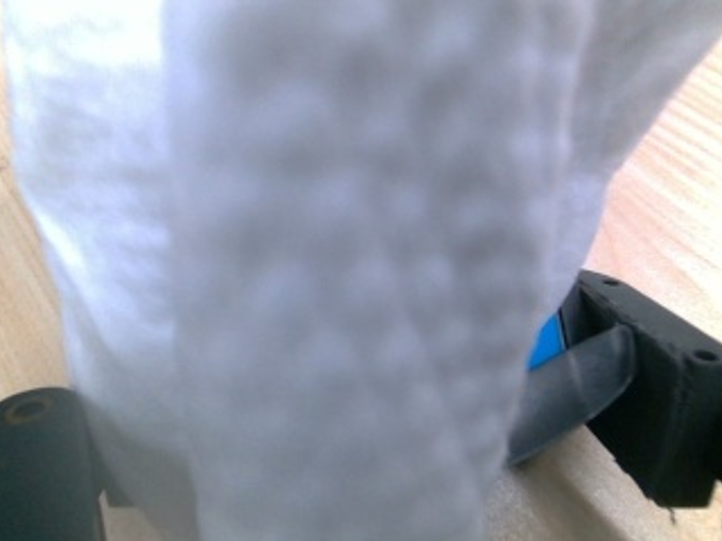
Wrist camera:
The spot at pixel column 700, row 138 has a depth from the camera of 14 centimeters.
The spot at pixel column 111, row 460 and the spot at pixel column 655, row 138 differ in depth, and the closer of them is the spot at pixel column 111, row 460.
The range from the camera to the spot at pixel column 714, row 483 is 7 centimeters.
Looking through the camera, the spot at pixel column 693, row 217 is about 13 centimeters away.
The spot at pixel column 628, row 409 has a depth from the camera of 7 centimeters.
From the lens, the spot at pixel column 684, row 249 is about 12 centimeters away.
